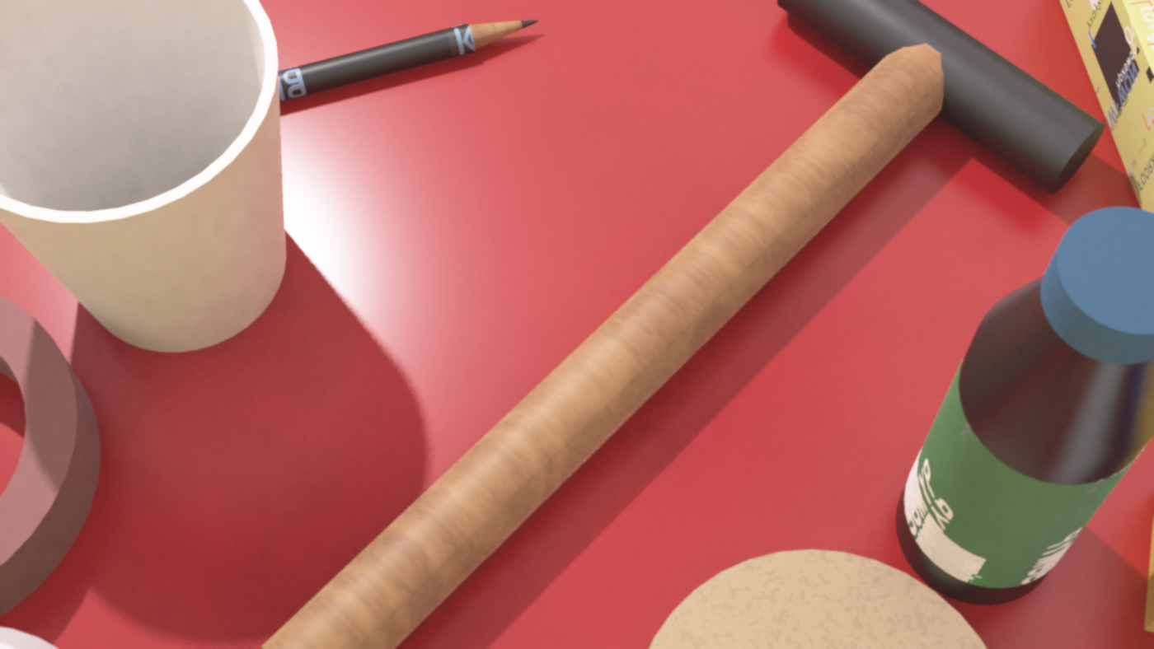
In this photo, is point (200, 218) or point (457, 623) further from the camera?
point (457, 623)

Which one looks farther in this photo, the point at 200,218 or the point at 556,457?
the point at 556,457

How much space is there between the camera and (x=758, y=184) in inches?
18.71

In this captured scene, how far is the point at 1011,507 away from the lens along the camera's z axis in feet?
1.238

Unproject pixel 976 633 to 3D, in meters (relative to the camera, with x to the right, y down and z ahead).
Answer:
(0.108, 0.084, 0.428)

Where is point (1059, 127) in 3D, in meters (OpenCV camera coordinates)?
(0.147, -0.060, 0.481)

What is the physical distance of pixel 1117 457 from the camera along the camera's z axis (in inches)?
13.76

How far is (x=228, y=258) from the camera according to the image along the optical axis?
433 millimetres

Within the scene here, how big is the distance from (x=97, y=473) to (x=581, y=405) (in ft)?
0.464

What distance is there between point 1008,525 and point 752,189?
0.137m

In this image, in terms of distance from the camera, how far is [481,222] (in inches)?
19.52

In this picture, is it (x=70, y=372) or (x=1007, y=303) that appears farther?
(x=70, y=372)

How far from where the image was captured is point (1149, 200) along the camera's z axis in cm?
49.0

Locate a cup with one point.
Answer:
(139,138)

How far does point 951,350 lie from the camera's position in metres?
0.474

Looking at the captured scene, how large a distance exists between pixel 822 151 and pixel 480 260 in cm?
10.9

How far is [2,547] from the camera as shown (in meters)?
0.420

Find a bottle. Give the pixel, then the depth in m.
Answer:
(1038,417), 0.344 m
